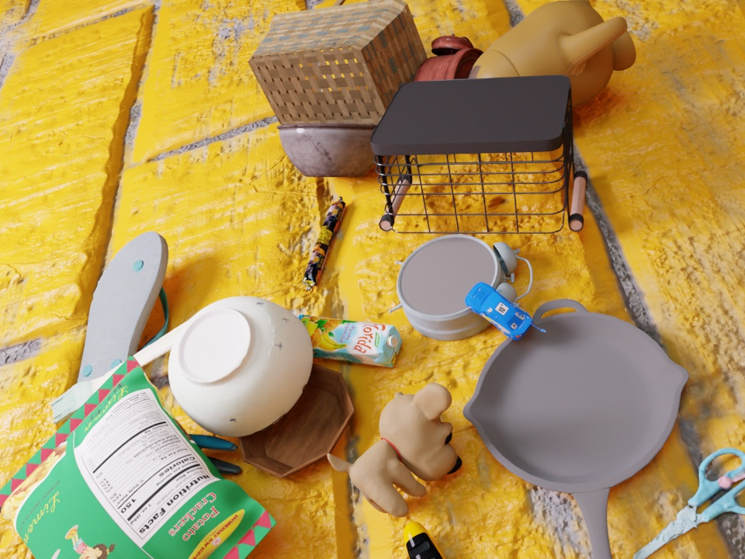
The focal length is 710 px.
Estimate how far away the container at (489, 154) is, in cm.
82.9
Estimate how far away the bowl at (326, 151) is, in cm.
96.0
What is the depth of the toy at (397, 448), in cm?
66.7
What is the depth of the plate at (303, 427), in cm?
75.1
